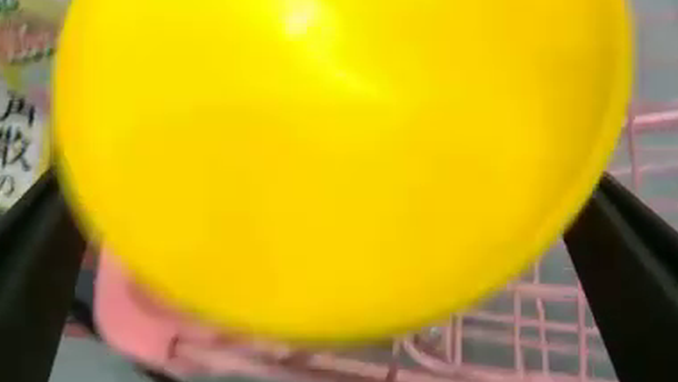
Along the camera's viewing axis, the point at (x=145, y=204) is 77 millimetres out.
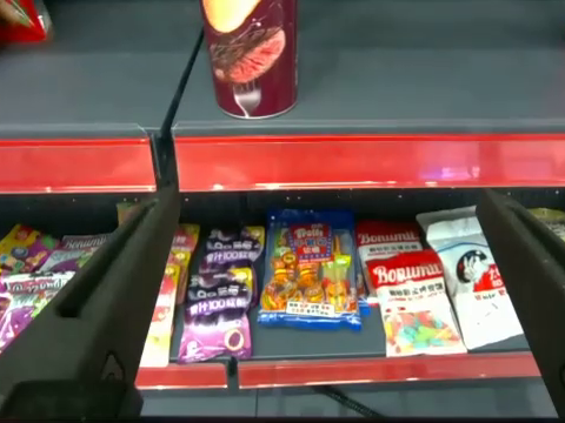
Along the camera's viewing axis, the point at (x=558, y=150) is 277 millimetres out.
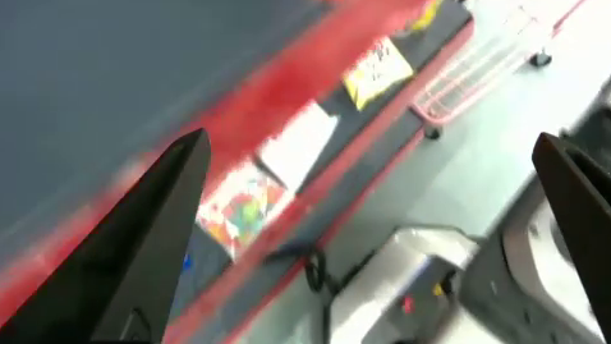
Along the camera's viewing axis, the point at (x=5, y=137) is 194 millimetres out.
